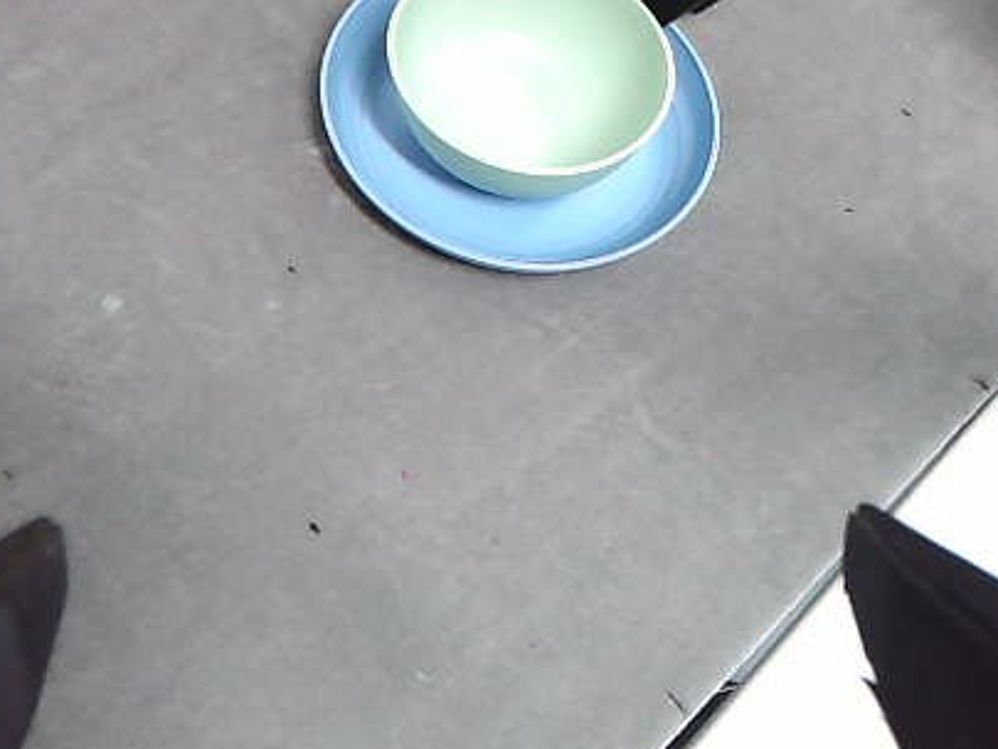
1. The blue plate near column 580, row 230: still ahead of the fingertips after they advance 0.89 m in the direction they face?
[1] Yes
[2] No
[2]
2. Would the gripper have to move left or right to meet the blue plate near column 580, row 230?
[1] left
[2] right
[2]
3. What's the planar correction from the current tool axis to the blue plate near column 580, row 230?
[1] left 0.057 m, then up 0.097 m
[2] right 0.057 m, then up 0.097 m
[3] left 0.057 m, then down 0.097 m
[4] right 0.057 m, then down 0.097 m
[4]
